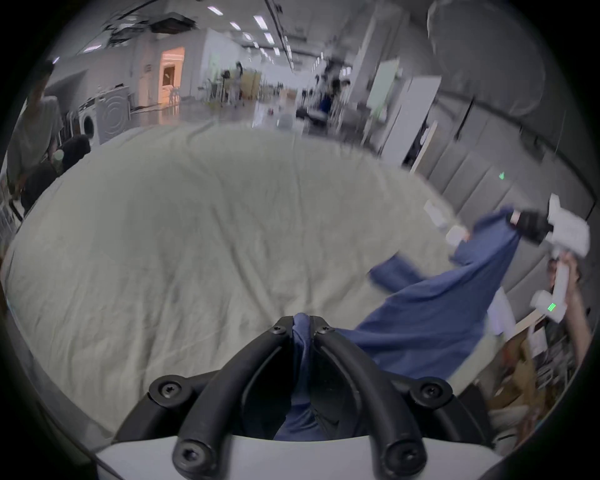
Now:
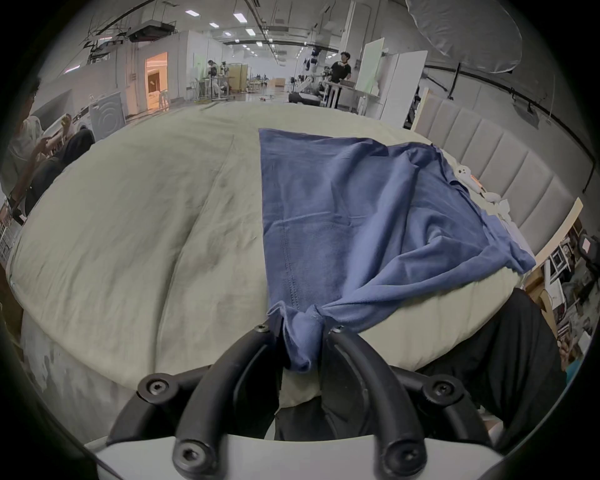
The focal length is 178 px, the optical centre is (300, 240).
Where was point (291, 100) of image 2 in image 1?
[298, 115]
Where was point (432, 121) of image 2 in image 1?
[434, 163]
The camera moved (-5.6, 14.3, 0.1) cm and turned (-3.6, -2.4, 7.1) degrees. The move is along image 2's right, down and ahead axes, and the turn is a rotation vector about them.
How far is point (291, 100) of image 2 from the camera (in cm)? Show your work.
Same point in image 1: (298, 115)
Lens distortion: too large to triangulate
Depth ≈ 305.3 cm
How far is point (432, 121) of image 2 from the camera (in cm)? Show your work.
Same point in image 1: (434, 163)
Lens distortion: too large to triangulate
Depth ≈ 75.1 cm
